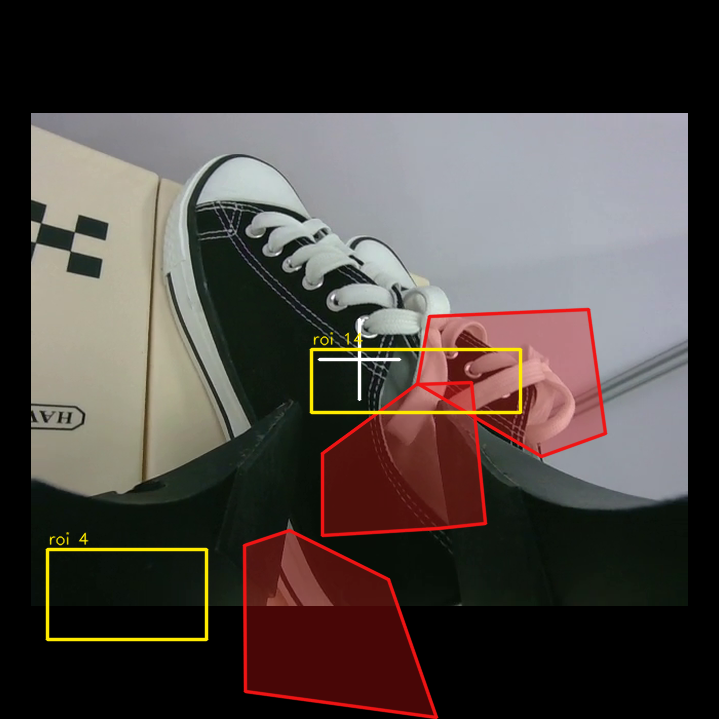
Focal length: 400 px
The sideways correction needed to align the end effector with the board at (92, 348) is 113 mm to the left.
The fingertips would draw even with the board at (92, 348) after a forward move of 26 mm.
